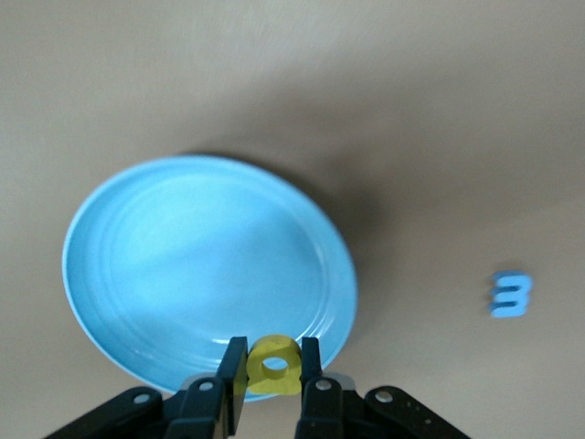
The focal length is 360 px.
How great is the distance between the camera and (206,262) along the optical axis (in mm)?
251

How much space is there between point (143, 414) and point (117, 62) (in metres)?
0.19

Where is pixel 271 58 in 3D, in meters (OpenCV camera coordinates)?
(-0.013, -0.094, 0.203)

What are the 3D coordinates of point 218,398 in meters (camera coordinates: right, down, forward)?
(-0.024, 0.055, 0.111)

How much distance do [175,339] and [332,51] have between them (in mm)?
235

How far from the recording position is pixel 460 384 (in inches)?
11.92

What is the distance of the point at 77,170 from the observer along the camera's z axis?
0.23 m

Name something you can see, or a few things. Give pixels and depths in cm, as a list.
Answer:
- blue plate [210,265]: 25.2 cm

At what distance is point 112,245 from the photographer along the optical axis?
243 millimetres

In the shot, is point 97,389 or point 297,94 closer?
point 297,94

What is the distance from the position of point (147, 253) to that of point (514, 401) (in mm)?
332

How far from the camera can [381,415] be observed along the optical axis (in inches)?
3.99

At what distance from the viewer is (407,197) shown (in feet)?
0.77

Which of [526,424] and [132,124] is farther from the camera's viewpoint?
[526,424]

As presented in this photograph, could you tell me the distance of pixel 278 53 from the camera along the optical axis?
20.1cm

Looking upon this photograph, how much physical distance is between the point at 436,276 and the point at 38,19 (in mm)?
297

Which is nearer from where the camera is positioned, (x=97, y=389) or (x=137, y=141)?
(x=137, y=141)

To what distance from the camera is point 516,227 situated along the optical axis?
0.794ft
